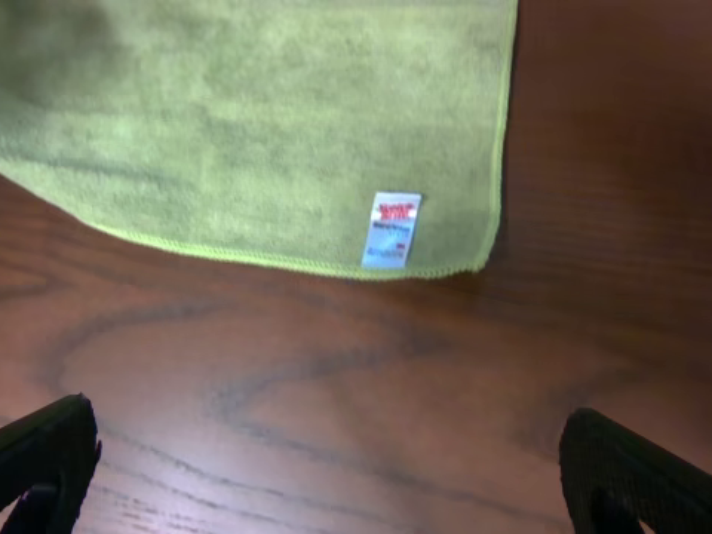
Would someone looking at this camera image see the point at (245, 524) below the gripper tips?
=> yes
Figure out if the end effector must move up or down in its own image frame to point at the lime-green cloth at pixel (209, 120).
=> up
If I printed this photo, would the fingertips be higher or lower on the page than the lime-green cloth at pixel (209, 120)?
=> lower
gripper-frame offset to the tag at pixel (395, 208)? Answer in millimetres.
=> right by 31, up by 2, forward by 144
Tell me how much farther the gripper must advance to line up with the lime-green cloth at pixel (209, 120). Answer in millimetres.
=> 184
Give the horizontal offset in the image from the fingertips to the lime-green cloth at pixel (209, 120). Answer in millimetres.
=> left by 61
